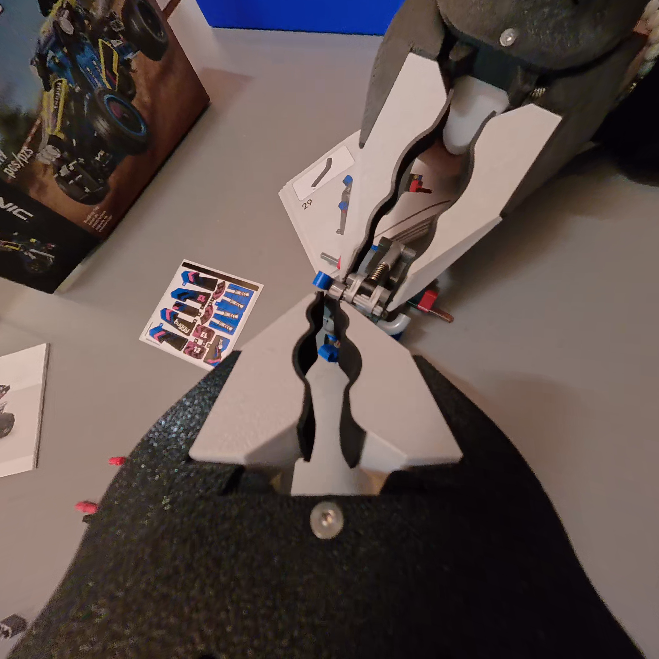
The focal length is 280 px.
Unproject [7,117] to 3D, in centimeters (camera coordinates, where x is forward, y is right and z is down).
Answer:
(18.7, -21.8, -14.4)

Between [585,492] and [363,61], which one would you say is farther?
[363,61]

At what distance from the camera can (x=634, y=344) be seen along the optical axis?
16.7cm

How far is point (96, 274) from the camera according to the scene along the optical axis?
26.2cm

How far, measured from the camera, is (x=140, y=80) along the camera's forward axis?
9.44 inches

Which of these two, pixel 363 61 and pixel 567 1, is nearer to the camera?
pixel 567 1

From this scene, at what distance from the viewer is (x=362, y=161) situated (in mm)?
131

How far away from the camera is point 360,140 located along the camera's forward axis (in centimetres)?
13.0

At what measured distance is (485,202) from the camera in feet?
0.397

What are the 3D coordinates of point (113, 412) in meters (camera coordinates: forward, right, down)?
(0.217, -0.170, 0.065)

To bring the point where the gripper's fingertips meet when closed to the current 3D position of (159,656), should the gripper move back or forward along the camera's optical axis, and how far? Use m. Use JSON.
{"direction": "back", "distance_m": 0.116}

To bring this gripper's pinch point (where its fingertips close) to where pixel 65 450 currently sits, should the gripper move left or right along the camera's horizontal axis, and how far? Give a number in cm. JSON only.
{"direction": "left", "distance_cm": 20.5}

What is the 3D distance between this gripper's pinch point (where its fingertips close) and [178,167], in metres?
0.254

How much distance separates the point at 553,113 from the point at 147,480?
0.598 ft

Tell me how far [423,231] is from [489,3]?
0.115 m

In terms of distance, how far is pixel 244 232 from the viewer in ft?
0.806

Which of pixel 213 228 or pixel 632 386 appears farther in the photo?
pixel 213 228

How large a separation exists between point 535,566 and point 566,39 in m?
0.166

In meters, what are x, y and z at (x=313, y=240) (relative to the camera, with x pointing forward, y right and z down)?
(0.230, -0.014, -0.074)

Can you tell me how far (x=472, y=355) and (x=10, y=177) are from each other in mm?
351

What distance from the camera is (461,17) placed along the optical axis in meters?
0.108

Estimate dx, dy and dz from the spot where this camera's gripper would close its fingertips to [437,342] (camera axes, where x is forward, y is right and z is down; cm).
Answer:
(3.6, 7.4, 2.3)

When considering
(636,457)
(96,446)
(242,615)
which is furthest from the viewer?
(96,446)

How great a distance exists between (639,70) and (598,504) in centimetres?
22.6

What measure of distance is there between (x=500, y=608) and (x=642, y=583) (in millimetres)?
183

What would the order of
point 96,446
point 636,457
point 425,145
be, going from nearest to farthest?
point 425,145 < point 636,457 < point 96,446

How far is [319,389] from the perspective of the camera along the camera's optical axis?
0.195 meters
